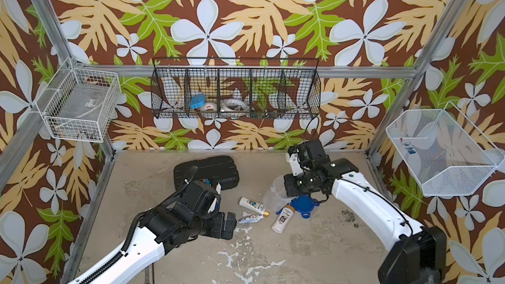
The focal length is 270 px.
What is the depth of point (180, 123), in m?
1.15
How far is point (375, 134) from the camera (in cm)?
119.3
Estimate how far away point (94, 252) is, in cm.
93.8
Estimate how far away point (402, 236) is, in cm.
47.5
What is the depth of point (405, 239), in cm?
46.7
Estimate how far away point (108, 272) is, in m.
0.45
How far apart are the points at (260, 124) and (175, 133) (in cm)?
37.5
